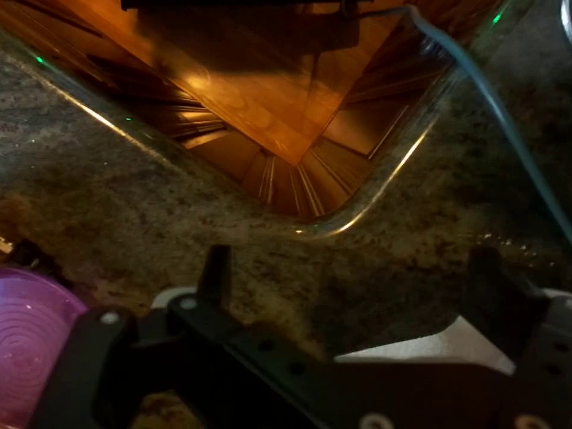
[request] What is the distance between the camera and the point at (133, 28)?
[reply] 1.170 m.
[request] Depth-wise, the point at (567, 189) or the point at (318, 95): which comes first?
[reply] The point at (567, 189).
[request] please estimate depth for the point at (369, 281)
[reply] 0.383 m.
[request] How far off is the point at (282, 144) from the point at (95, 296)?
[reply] 0.923 m.
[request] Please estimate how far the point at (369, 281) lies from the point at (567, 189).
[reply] 0.175 m.
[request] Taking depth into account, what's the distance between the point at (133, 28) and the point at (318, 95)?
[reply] 0.536 m.
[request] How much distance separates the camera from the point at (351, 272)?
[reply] 0.381 m.
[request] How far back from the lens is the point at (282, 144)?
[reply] 1.250 m.
